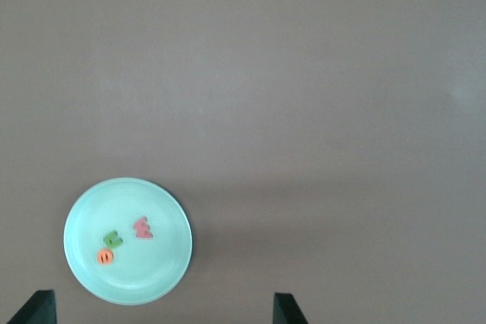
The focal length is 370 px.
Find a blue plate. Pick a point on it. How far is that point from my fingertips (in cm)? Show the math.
Where the fingertips would meet: at (168, 300), depth ≈ 16.4 cm
Blue plate: at (127, 236), depth ≈ 58.7 cm
Ahead = object depth − fingertip depth = 58.7 − 16.4 = 42.3 cm
Right of the fingertips ≈ -9.2 cm
Down from the fingertips ≈ 5.2 cm
Total distance = √(ahead² + right² + down²) = √(42.3² + (-9.2)² + 5.2²) = 43.6 cm
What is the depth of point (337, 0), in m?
0.55
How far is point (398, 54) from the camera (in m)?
0.56
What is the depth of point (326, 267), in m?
0.59
